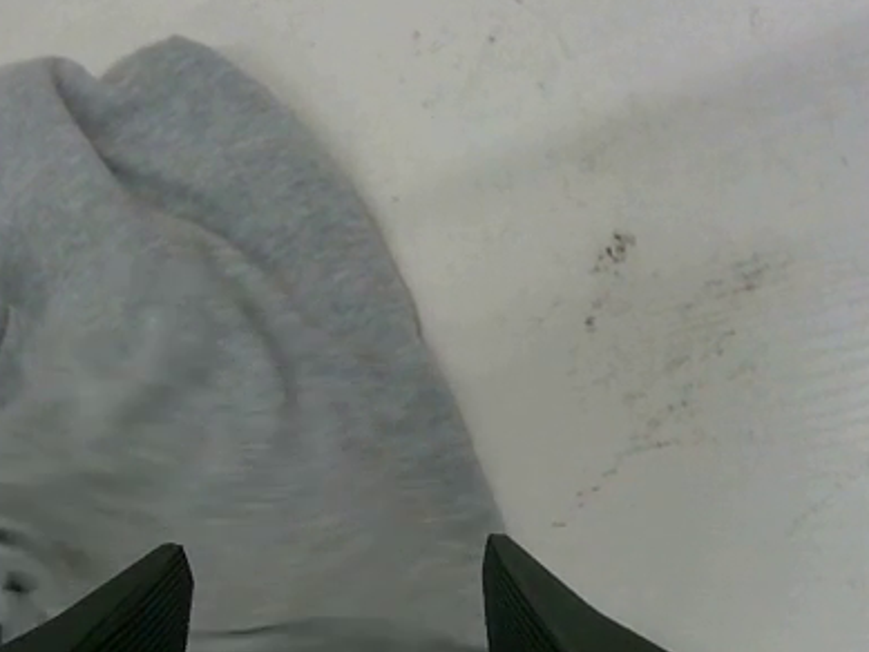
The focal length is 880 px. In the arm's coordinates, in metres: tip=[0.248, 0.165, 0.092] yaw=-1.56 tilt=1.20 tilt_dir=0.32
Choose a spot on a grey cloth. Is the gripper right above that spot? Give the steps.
Grey cloth: at (177, 353)
Going straight down, the gripper lands at: (547, 578)
Error right in the picture ~ -0.095 m
Error up in the picture ~ 0.069 m
Picture right, in the arm's axes = (cos(yaw), sin(yaw)) = (cos(-1.56), sin(-1.56)) = (0.011, -1.000)
Picture up, in the arm's axes = (-sin(yaw), cos(yaw)) = (1.000, 0.011)
Move = error right * picture right + error up * picture up = -0.095 * (0.011, -1.000) + 0.069 * (1.000, 0.011) = (0.068, 0.096) m
Goal = tip + move = (0.248, 0.165) + (0.068, 0.096) = (0.316, 0.261) m
Length of the move = sqrt(0.068**2 + 0.096**2) = 0.118 m
Lined up (within 0.02 m)? 0.118 >= 0.02, so no
